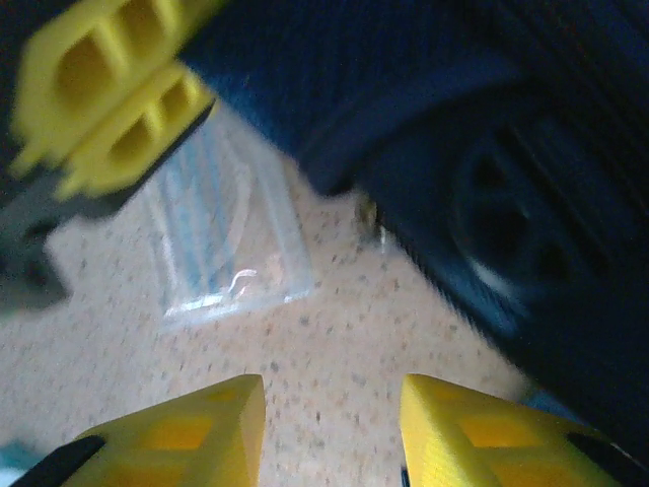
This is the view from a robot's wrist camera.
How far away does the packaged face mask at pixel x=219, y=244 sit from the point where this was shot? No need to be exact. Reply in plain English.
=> The camera is 19 cm from the packaged face mask at pixel x=219, y=244.
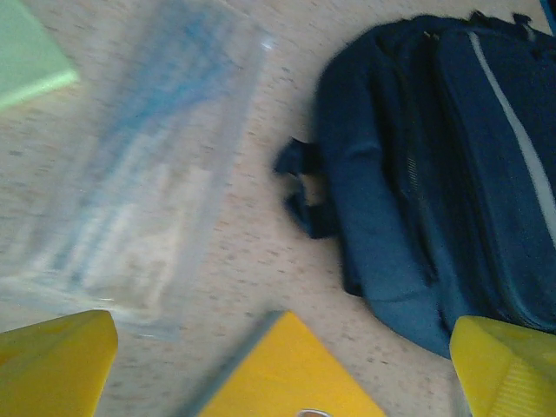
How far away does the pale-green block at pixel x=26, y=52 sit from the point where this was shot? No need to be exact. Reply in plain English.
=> The camera is 18 cm from the pale-green block at pixel x=26, y=52.
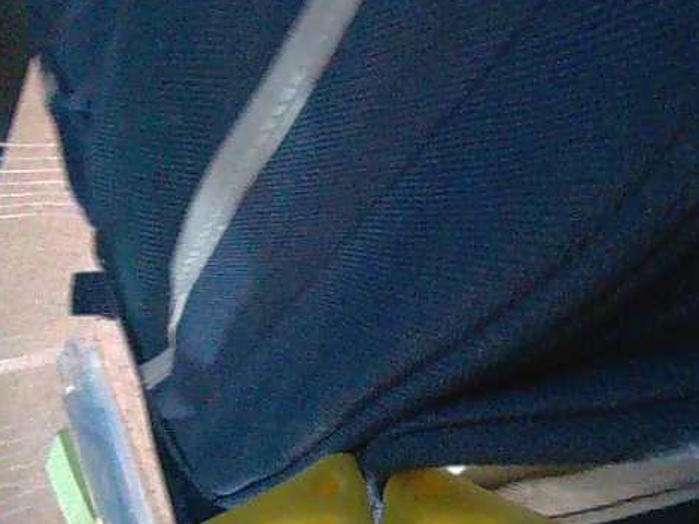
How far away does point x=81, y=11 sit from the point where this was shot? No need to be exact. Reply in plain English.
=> The camera is 22 cm from point x=81, y=11.
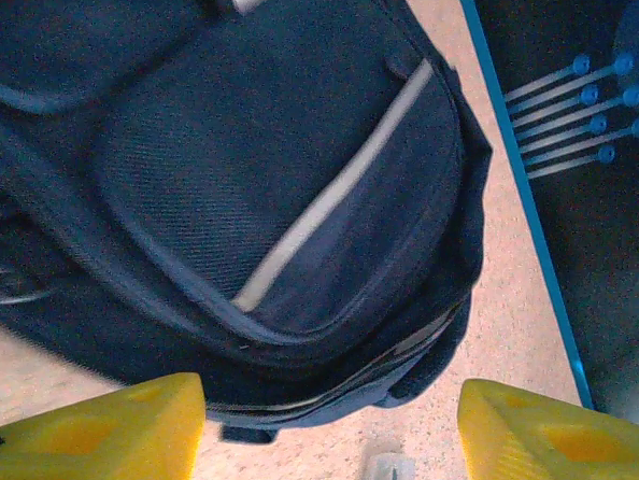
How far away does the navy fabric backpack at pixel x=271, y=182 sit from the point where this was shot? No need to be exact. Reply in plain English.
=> The camera is 22 cm from the navy fabric backpack at pixel x=271, y=182.
